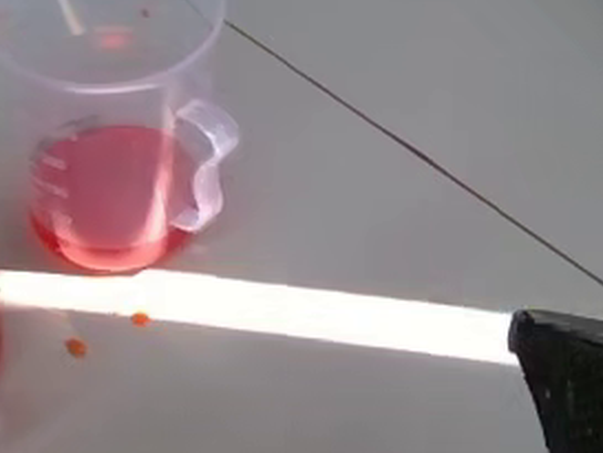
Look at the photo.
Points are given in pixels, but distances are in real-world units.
As the crow flies, the spot at 40,381 to the spot at 157,140 is 91 millimetres.
Straight-line distance, the spot at 166,184 to the spot at 49,356: 73 millimetres.
The camera is separated from the spot at 40,142 by 277 millimetres.
